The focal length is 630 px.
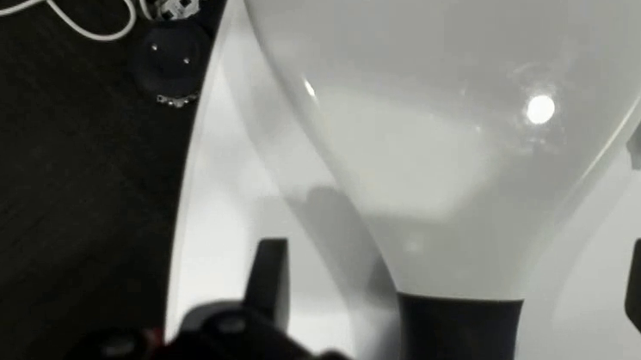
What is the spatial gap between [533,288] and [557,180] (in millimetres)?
40

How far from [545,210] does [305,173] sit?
0.257ft

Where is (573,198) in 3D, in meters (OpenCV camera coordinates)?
(0.081, 0.006, 0.199)

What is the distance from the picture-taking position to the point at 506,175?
0.652ft

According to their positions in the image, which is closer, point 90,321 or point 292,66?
point 292,66

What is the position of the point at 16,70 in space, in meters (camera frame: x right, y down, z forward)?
(-0.455, -0.164, 0.964)

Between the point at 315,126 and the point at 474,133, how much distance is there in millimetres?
50

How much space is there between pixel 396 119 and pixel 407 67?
0.054 feet

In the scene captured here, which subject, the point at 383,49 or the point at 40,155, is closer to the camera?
the point at 383,49

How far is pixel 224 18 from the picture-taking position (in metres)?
0.213

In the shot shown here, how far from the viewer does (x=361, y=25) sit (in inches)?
7.68

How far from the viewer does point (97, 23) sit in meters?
0.976

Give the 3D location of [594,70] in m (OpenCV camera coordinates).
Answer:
(0.086, -0.035, 0.197)

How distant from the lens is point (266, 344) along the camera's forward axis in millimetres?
105

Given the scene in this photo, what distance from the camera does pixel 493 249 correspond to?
19.7cm

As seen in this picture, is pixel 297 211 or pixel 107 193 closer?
pixel 297 211

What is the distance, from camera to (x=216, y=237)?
20.5 centimetres

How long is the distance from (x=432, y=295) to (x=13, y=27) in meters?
0.958

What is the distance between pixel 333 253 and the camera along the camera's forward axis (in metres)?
0.208

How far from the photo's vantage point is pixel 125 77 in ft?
3.200

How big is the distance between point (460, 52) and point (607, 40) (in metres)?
0.047
